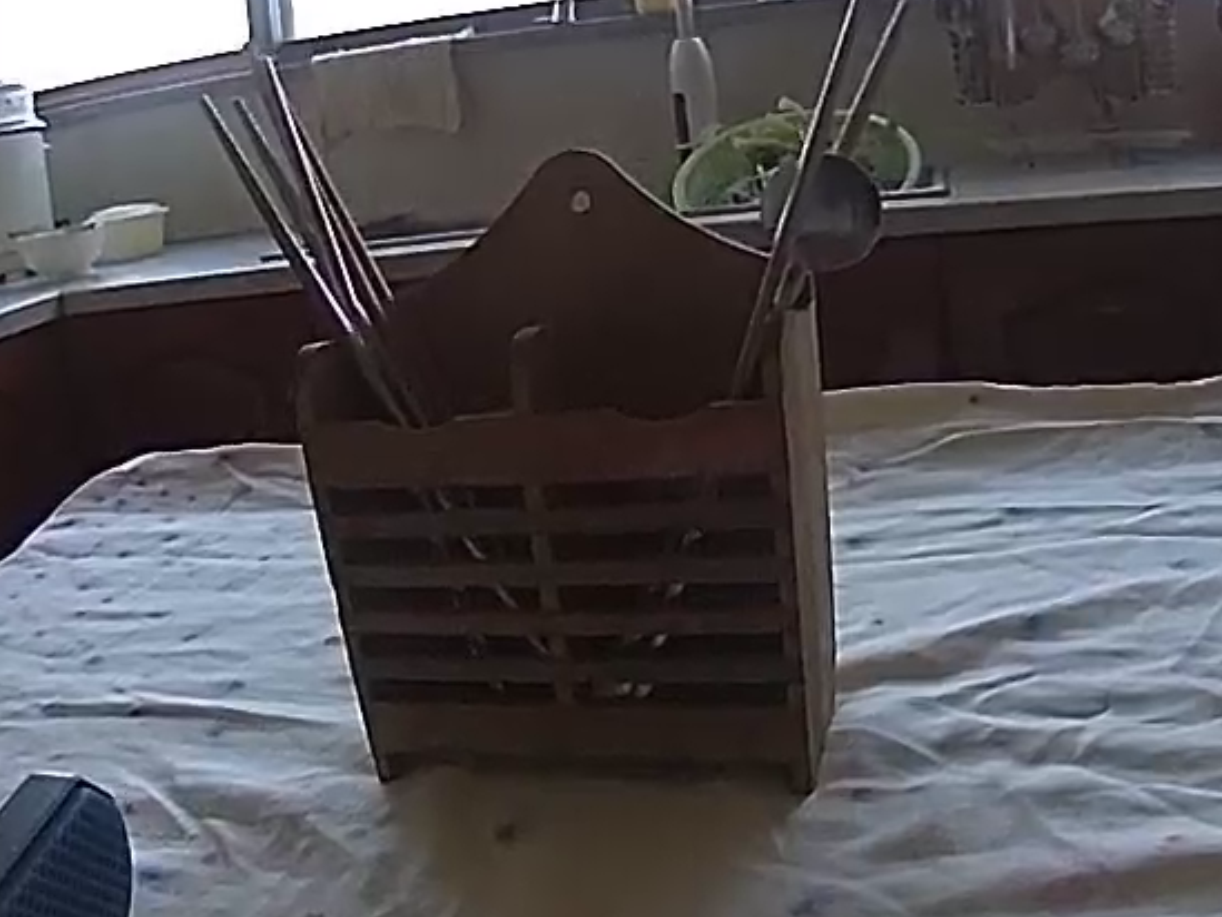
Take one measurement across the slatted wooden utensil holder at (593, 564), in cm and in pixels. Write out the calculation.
True size ≈ 18.9 cm
Edges: (546, 162), (582, 769)
Size in the image = √((582 − 546)² + (769 − 162)²) = 608 px
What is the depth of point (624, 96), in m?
1.939
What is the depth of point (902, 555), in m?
0.556
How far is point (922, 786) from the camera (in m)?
0.376
